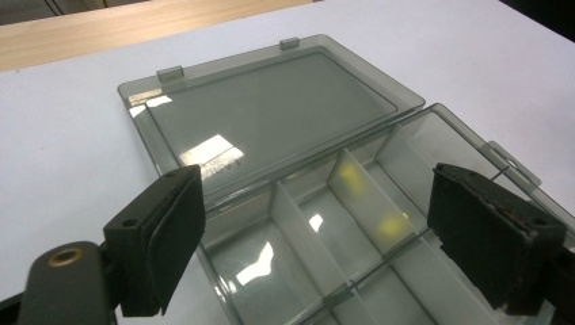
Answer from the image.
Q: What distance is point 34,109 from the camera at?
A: 0.207 metres
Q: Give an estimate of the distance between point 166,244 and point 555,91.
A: 0.436 metres
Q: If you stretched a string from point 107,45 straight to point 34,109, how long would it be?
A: 0.115 metres
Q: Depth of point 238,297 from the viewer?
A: 0.161 metres
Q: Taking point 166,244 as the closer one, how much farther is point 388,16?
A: 0.299 metres
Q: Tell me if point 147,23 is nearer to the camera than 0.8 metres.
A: yes
